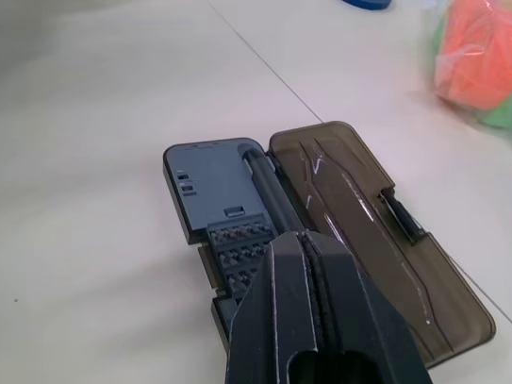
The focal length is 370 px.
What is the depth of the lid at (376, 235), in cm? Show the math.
Actual size ~ 18.9 cm
Edge pixels: (296, 129), (463, 350)
Size in pixels = sqrt((463 - 296)**2 + (350 - 129)**2) = 277 px
Distance = focal length * actual size / size in pixels = 370 * 18.9 / 277 = 25.2 cm
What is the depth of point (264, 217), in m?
0.234
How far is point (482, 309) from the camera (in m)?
0.228
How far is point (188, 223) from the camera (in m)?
0.221
